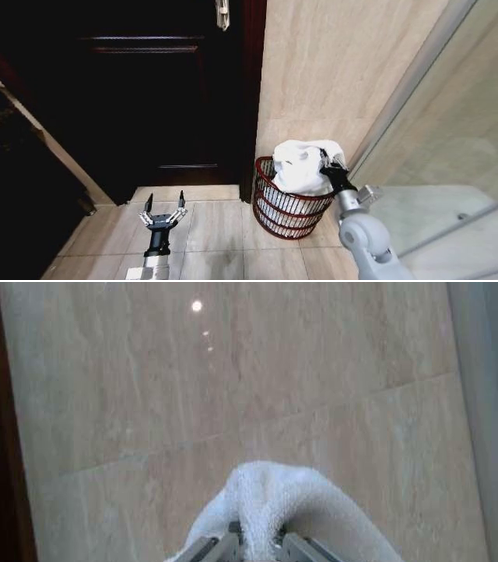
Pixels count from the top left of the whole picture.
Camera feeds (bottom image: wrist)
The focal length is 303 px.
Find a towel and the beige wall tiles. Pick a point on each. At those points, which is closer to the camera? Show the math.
Towel: at (286, 505), depth ≈ 18.1 cm
Beige wall tiles: at (219, 370), depth ≈ 34.2 cm
Compare the depths: 18.1 < 34.2
Closer: towel
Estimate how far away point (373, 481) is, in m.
0.34
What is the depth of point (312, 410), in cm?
34.2
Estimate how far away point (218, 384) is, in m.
0.34
